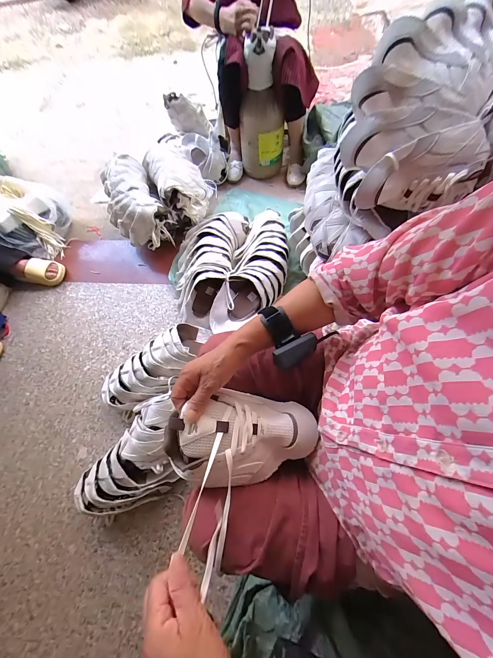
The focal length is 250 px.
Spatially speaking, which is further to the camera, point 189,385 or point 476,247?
point 189,385

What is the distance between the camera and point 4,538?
0.755m

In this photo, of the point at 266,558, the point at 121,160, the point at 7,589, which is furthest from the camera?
the point at 121,160

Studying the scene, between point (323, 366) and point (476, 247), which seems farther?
point (323, 366)

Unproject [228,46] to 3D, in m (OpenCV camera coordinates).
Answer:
(-0.068, -1.062, 0.953)

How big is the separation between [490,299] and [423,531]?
0.187 metres

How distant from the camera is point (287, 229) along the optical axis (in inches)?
43.99

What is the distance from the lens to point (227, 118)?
1172 mm

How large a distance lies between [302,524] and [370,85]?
719 millimetres

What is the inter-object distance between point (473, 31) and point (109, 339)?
4.023 ft

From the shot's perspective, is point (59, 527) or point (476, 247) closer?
point (476, 247)

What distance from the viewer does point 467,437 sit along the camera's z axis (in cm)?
17.1

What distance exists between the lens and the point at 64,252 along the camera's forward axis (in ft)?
3.737

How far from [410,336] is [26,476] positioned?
1.134m

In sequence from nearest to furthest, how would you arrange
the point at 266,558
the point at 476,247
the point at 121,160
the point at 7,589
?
1. the point at 476,247
2. the point at 266,558
3. the point at 7,589
4. the point at 121,160

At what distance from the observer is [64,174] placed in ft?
4.998

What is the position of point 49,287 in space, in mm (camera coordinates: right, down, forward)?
(-857, -179, 1102)

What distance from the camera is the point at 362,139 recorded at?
480mm

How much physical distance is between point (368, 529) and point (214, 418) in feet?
0.717

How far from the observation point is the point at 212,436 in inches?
14.17

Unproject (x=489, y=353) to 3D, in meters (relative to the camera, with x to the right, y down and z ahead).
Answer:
(0.164, 0.017, 0.171)

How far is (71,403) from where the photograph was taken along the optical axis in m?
0.884

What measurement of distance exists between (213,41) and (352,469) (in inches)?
72.39
